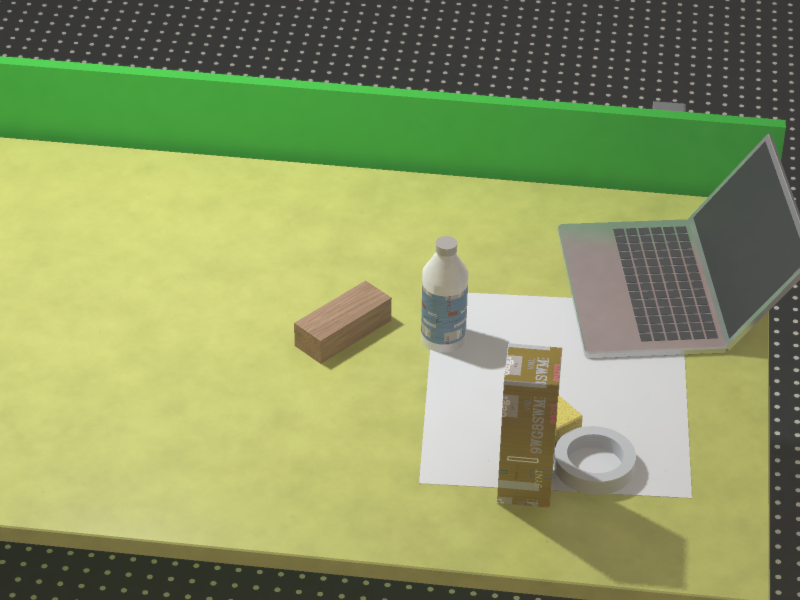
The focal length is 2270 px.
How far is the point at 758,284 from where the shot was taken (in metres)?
3.214

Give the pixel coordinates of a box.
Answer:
(529, 424)

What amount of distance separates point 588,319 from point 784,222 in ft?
1.019

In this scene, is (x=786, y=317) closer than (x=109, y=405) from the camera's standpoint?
No

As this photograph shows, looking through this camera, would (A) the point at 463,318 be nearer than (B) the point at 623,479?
No

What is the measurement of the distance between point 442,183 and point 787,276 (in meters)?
0.621

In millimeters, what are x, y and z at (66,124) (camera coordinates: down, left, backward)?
(-279, 529, -3597)

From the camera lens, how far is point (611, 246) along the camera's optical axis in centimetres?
339.5

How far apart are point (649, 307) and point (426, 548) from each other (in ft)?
1.904

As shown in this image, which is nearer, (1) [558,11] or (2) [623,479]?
(2) [623,479]

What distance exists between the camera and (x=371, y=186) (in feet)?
11.565

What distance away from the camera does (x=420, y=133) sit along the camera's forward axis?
352.3cm

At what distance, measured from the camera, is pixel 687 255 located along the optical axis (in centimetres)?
337.8

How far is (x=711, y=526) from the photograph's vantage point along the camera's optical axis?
9.697 feet

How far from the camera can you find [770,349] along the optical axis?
432.3 centimetres

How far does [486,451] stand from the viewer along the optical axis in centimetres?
306.0

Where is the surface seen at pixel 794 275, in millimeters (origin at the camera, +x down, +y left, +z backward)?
(-34, -548, -3149)

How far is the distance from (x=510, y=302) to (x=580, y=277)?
0.114 meters
